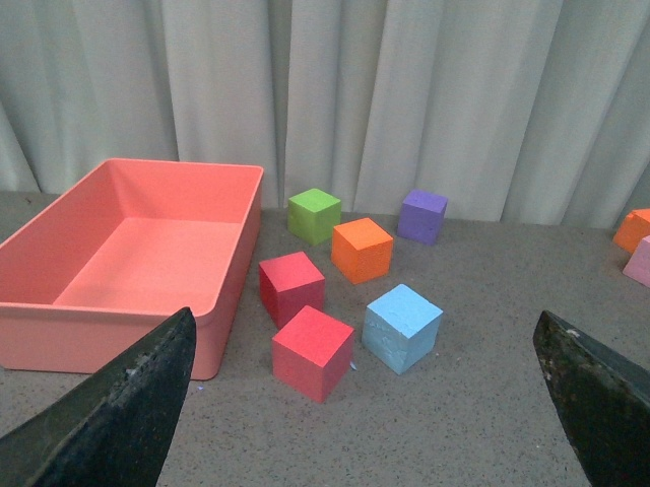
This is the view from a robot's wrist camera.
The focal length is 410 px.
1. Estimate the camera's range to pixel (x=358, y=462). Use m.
It's about 0.352 meters away.
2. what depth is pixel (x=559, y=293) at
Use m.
The depth is 0.567 meters.
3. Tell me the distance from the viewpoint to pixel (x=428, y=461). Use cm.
Roughly 35.5 centimeters from the viewpoint.
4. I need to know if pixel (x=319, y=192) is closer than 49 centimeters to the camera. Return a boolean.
False
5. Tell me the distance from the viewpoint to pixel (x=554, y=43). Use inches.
I'd say 23.1 inches.
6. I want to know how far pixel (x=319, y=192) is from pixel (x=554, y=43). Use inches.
About 16.1 inches, straight-line.
